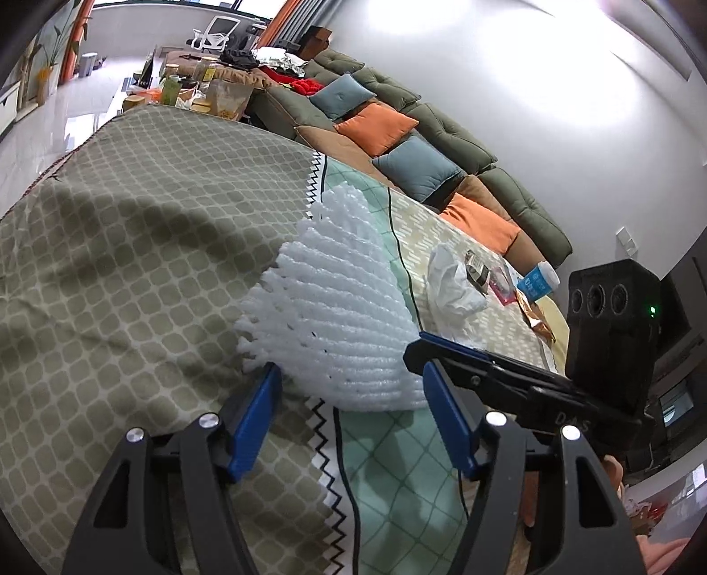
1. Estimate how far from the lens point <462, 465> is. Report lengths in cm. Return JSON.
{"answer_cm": 6.3}
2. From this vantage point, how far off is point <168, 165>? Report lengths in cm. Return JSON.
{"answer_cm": 14.2}
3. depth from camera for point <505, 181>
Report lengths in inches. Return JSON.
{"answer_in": 50.7}
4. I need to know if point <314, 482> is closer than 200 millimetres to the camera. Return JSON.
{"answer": true}
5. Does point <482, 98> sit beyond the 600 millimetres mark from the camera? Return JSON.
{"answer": true}
